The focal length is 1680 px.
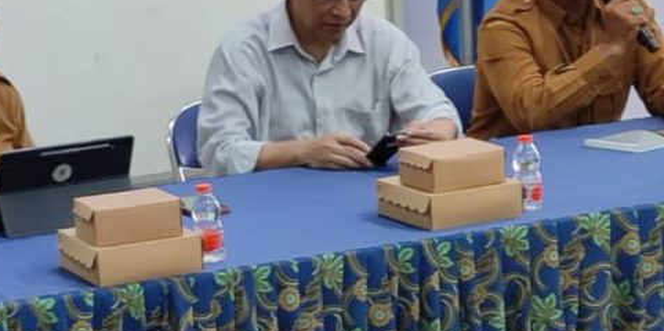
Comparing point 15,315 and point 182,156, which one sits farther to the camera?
point 182,156

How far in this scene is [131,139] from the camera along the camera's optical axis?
315cm

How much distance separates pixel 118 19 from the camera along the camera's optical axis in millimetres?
4714

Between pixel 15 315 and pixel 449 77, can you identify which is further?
pixel 449 77

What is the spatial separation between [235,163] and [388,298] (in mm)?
1045

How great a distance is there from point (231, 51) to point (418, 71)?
1.50 ft

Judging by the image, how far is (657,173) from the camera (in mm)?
3327

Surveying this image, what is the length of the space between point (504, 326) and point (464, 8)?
7.53 feet

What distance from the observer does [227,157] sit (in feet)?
12.4

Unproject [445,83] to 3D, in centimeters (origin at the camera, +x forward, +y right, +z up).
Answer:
(436, 29, 21)

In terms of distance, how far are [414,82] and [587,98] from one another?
0.40 m

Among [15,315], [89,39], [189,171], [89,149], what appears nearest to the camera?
[15,315]

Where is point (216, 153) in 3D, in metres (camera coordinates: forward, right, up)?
(3.82, -0.26, 0.03)

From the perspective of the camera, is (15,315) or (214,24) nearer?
(15,315)

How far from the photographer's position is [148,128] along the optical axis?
4.80m

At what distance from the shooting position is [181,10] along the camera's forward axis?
4813 mm

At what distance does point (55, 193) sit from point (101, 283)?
52cm

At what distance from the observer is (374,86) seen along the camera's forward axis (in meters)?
4.03

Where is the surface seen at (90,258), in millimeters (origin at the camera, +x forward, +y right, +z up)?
(2640, -382, -148)

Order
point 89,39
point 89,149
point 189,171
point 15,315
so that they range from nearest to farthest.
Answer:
point 15,315, point 89,149, point 189,171, point 89,39

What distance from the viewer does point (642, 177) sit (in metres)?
3.29

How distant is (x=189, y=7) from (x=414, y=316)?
2.20m

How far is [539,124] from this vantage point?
3989mm
